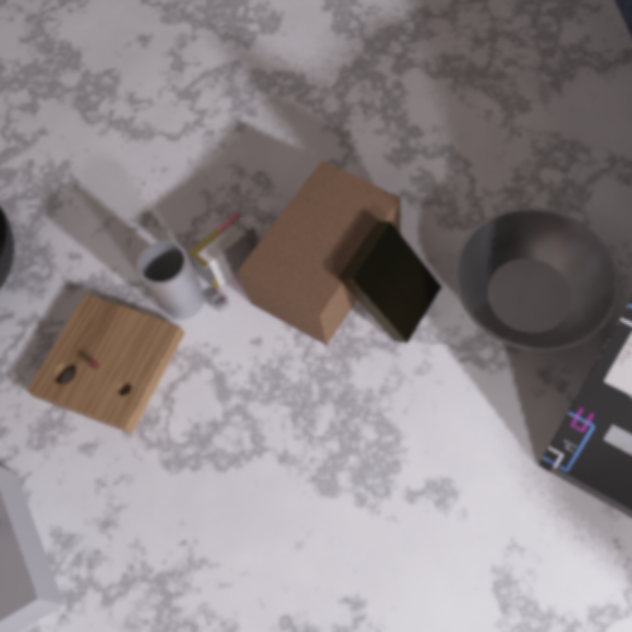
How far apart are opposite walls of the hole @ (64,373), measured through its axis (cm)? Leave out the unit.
2
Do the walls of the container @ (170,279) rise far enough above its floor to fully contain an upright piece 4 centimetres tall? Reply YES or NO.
YES
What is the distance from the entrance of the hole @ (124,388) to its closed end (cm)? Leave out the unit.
1
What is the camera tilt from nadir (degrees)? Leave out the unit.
26
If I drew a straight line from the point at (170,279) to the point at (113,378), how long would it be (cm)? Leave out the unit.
9
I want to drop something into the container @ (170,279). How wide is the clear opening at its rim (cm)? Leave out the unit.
3
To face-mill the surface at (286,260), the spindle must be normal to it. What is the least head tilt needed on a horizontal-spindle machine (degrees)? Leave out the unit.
90
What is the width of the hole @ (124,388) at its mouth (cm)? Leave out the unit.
1
